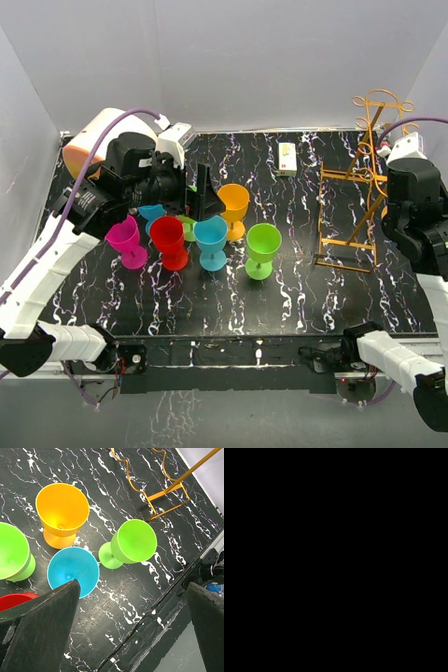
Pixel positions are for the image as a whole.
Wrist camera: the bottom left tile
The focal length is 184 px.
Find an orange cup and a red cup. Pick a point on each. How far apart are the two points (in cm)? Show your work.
Orange cup: at (63, 506), depth ≈ 34.9 cm
Red cup: at (7, 604), depth ≈ 27.1 cm
Offset across the image ≈ 17.8 cm
Depth offset = 34.9 - 27.1 = 7.8 cm
Total distance = sqrt(offset across the image^2 + depth offset^2) = sqrt(17.8^2 + 7.8^2) = 19.4 cm
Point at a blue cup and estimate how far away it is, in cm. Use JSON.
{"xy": [74, 571], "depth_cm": 39.0}
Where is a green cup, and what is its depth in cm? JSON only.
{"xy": [135, 541], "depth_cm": 40.3}
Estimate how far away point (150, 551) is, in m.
0.36
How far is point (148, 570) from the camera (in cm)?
53.4
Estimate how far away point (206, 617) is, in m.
0.11
